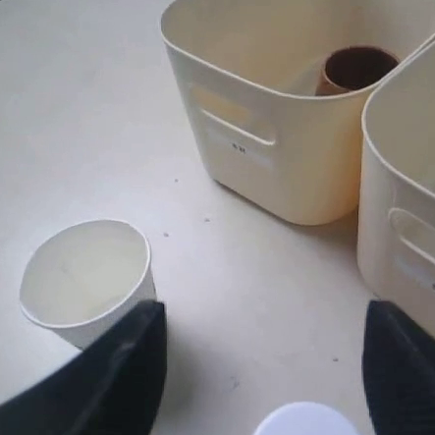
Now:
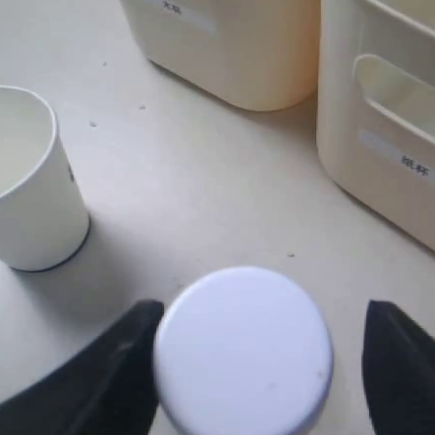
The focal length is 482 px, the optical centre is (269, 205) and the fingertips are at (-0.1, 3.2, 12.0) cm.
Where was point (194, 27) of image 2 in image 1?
[257, 164]
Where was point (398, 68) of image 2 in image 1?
[425, 222]
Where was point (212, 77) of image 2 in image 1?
[268, 198]
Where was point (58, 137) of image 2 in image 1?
[150, 264]
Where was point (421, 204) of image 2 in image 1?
out of view
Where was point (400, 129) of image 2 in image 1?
[429, 263]
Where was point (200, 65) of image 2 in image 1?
[258, 189]
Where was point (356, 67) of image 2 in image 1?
[391, 215]
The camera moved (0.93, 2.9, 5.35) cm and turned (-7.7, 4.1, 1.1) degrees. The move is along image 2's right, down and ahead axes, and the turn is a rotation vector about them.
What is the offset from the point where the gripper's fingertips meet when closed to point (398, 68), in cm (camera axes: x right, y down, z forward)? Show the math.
Match in image 1: (425, 222)
Lens distortion: small
With the camera's turn undone = (425, 222) rotated by (7.7, -4.1, -1.1) degrees = (388, 155)
Parallax in y = 155 - 68 = 87 px
Pixels from centre = 155 - 205 = -50 px
Depth = (focal length × move down - pixels from centre × move ahead) / parallax = (482 × 2.9 - (-50) × 5.35) / 87 = (1397.8 - (-267.5)) / 87 = 1665.3 / 87 = 19.1 cm
Right of the camera = (x - centre x) × depth / focal length = (398 - 269) × 19.1 / 482 = 5.1 cm
Down from the camera = (y - centre y) × depth / focal length = (68 - 205) × 19.1 / 482 = -5.4 cm
Offset = (right, down, depth) - fingertips = (5.1, -5.4, 19.1) - (-0.1, 3.2, 12.0) = (5.2, -8.6, 7.1) cm
Is that point where the fingertips would close? no
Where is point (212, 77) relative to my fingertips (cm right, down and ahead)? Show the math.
Match in image 1: (268, 198)
Lens distortion: small
With the camera's turn undone = (268, 198) rotated by (7.7, -4.1, -1.1) degrees = (232, 133)
Parallax in y = 133 - 77 = 56 px
Pixels from centre = 133 - 205 = -72 px
Depth = (focal length × move down - pixels from centre × move ahead) / parallax = (482 × 2.9 - (-72) × 5.35) / 56 = (1397.8 - (-385.2)) / 56 = 1783 / 56 = 31.8 cm
Right of the camera = (x - centre x) × depth / focal length = (212 - 269) × 31.8 / 482 = -3.8 cm
Down from the camera = (y - centre y) × depth / focal length = (77 - 205) × 31.8 / 482 = -8.4 cm
Offset = (right, down, depth) - fingertips = (-3.8, -8.4, 31.8) - (-0.1, 3.2, 12.0) = (-3.7, -11.6, 19.8) cm
Is that point where the fingertips would close? no
